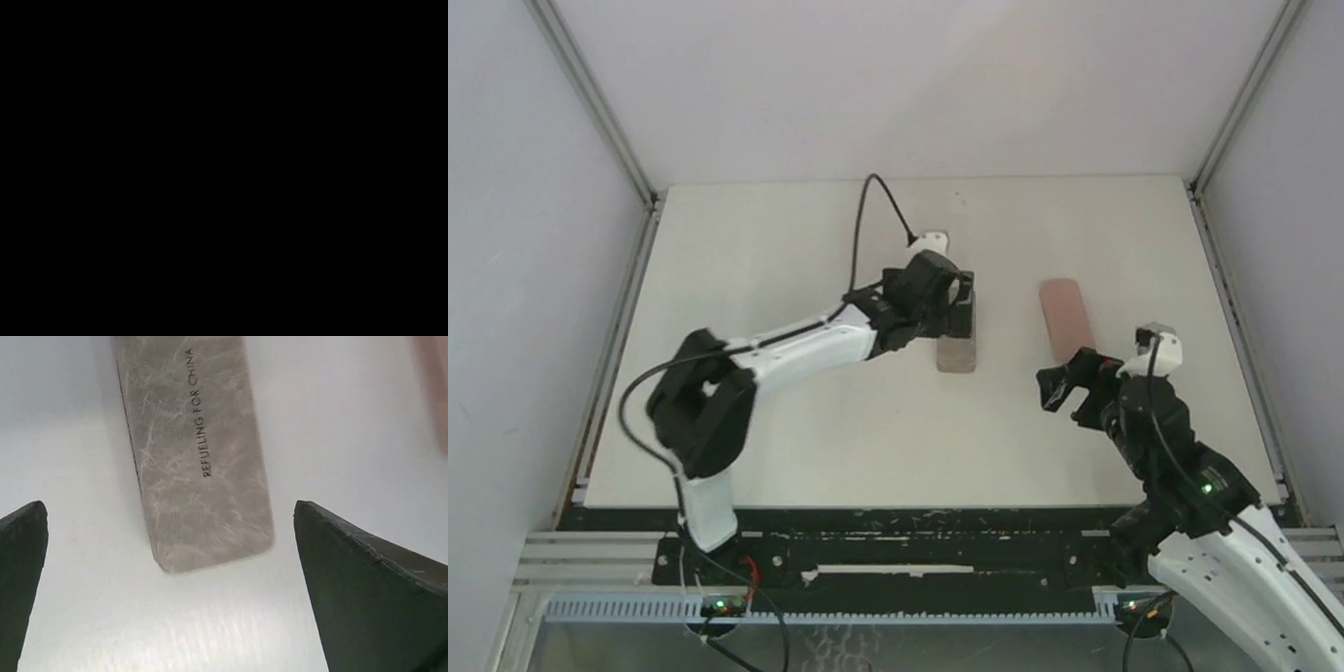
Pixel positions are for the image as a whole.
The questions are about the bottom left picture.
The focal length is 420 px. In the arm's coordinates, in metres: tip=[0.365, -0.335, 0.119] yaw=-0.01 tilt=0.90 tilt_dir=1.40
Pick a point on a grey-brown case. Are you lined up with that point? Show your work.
Grey-brown case: pixel (190, 413)
Going straight down, the gripper lands at: (146, 499)
Error right in the image ≈ 0.022 m
Error up in the image ≈ 0.043 m
Image right, in the arm's axes = (cos(yaw), sin(yaw)) = (cos(-0.01), sin(-0.01)) = (1.000, -0.010)
Image up, in the arm's axes = (-sin(yaw), cos(yaw)) = (0.010, 1.000)
Move = error right × image right + error up × image up = 0.022 × (1.000, -0.010) + 0.043 × (0.010, 1.000) = (0.022, 0.043) m
Goal = tip + move = (0.365, -0.335) + (0.022, 0.043) = (0.387, -0.292) m
Distance to move = √(0.022² + 0.043²) = 0.048 m
Lined up (within 0.02 m)? 0.048 ≥ 0.02, so no
